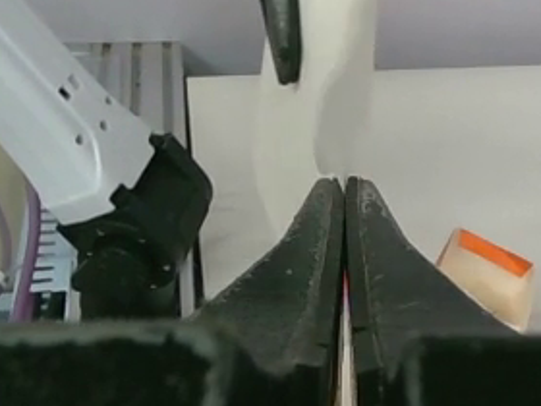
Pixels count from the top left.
point (487,292)/point (207,229) farther from lens: Point (207,229)
distance camera to point (389,149): 69 cm
point (522,14) observed depth: 79 cm
distance camera to point (142,14): 75 cm
dist point (487,292) to point (310,265): 39 cm
point-to-point distance point (522,14)–point (207,229): 43 cm
